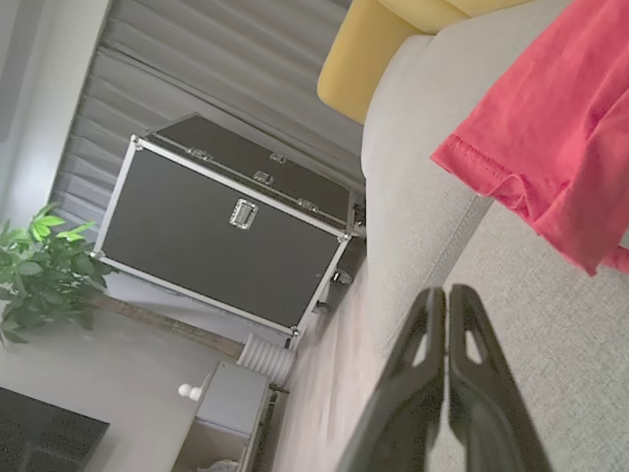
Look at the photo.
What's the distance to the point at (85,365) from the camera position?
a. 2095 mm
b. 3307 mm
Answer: b.
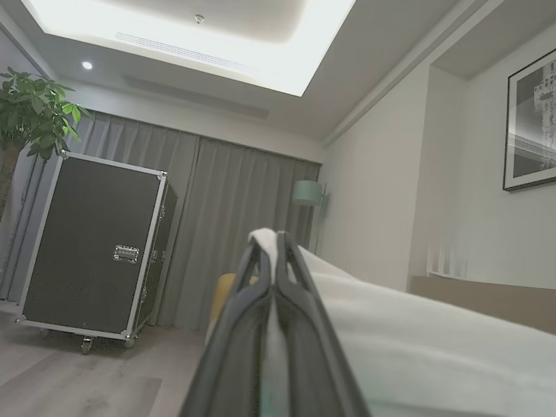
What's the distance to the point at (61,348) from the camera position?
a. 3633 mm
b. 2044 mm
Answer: b.
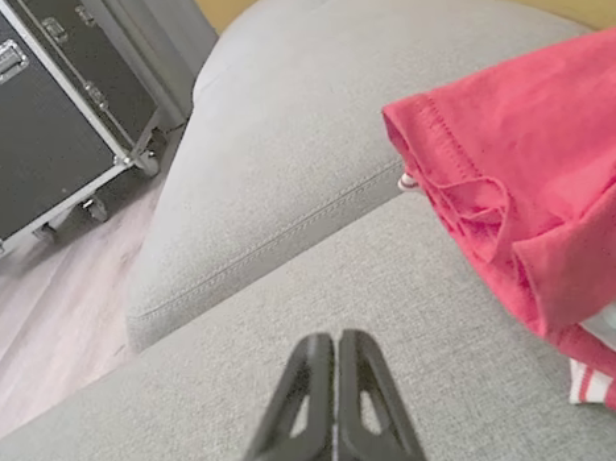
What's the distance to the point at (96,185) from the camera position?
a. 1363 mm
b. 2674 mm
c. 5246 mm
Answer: b.
